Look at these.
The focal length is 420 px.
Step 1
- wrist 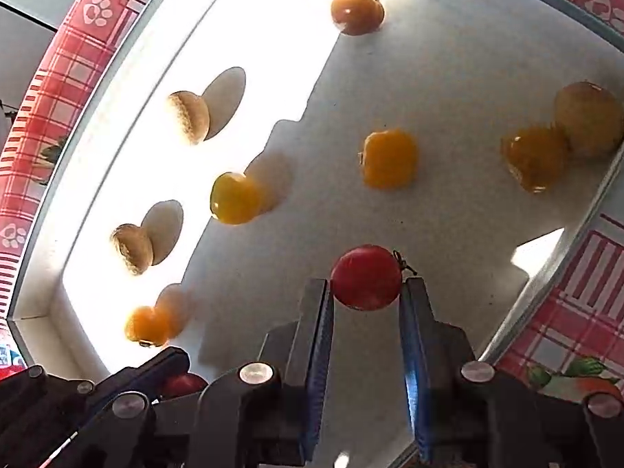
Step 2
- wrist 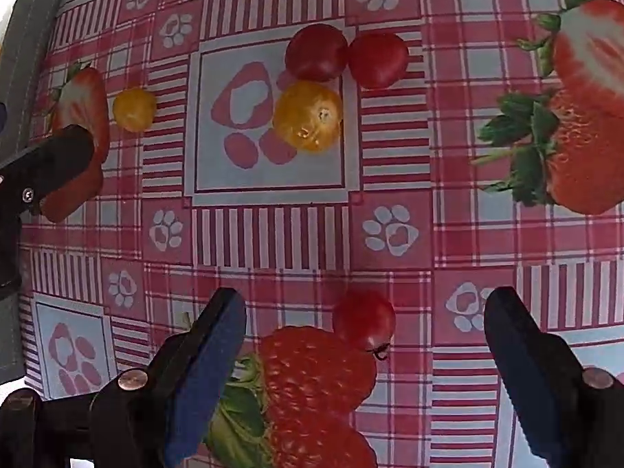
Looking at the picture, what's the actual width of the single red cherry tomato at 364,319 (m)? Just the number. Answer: 0.021
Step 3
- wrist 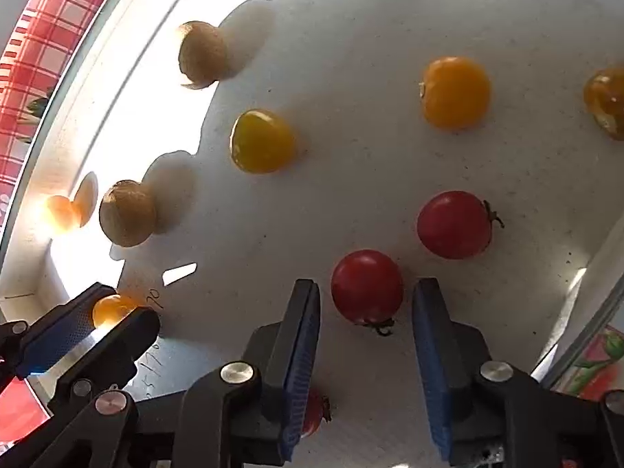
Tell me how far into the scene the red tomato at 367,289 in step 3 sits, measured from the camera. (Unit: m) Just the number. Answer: 0.119
